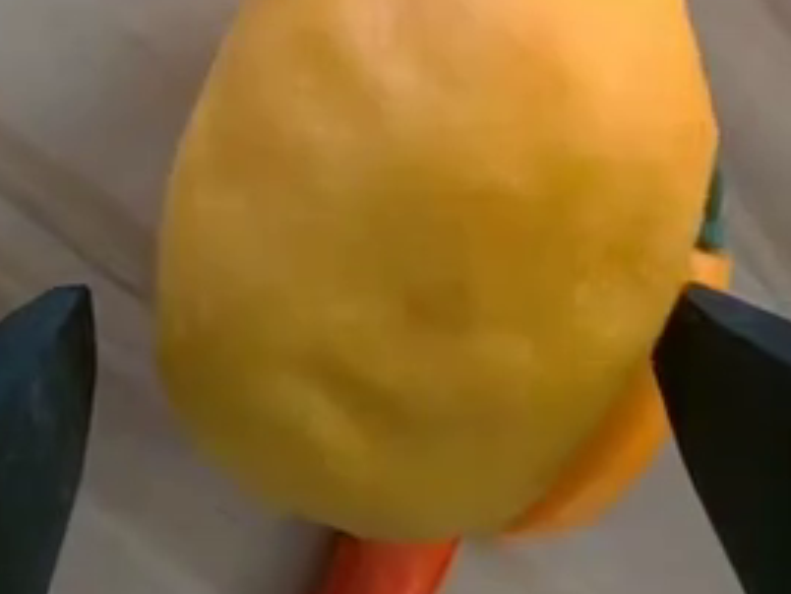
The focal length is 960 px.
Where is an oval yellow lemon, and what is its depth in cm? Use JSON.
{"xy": [432, 190], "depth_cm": 8.6}
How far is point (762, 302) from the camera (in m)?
0.151
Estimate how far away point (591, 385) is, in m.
0.092
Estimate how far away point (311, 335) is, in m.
0.091
